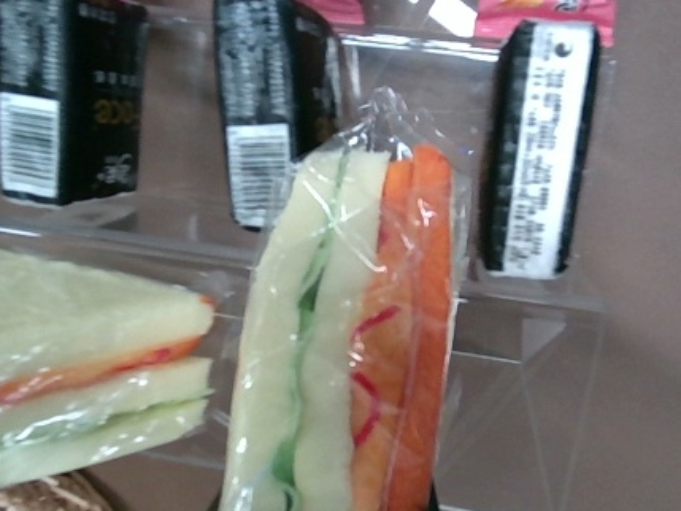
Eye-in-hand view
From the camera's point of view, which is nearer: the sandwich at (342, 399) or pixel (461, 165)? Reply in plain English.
The sandwich at (342, 399) is closer.

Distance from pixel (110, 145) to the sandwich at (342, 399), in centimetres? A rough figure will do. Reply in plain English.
It comes to 15 cm.

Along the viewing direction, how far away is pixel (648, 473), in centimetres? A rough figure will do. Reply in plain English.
Somewhere near 33 cm.

